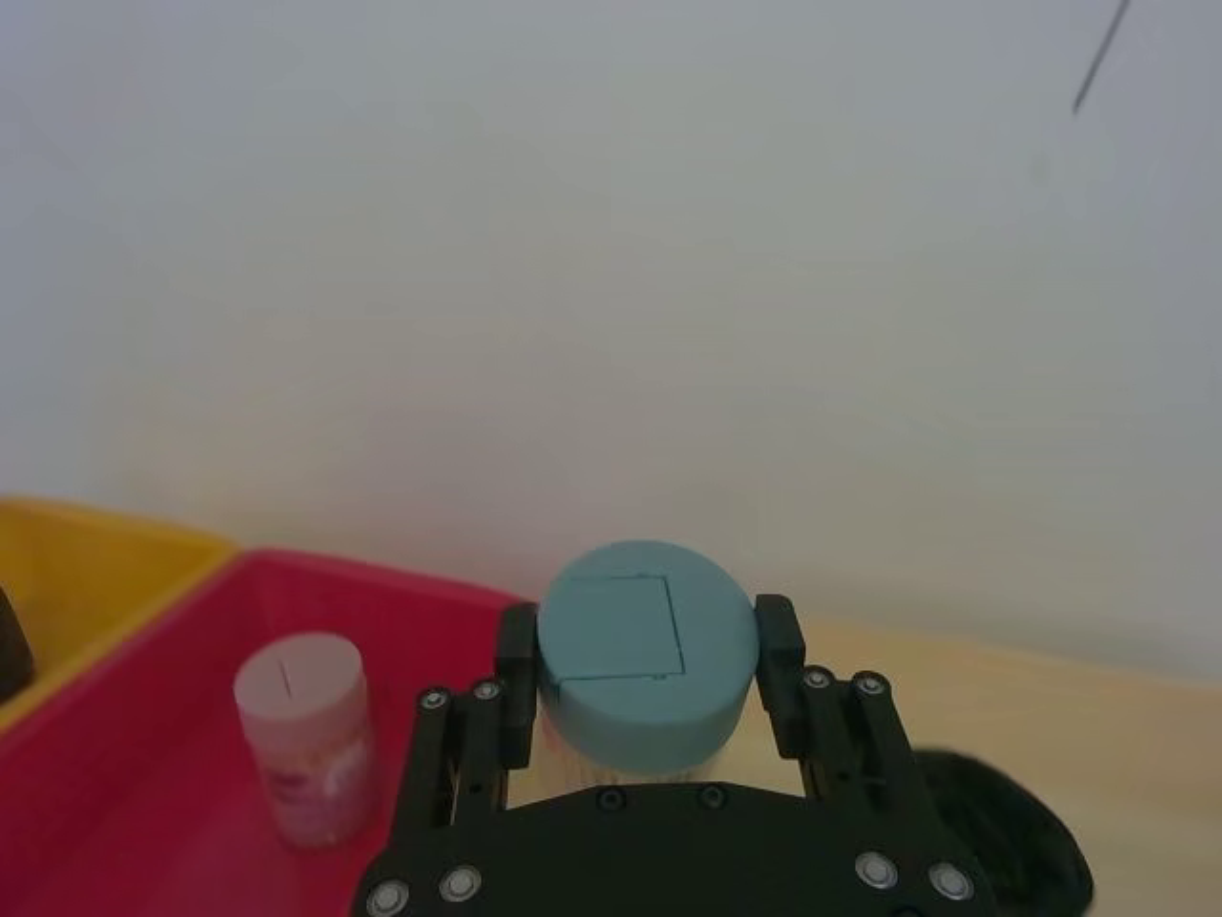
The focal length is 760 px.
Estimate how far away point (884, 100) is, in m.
0.32
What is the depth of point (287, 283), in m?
0.43
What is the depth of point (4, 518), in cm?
44.4
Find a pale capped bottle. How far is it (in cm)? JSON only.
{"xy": [304, 738], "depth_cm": 29.5}
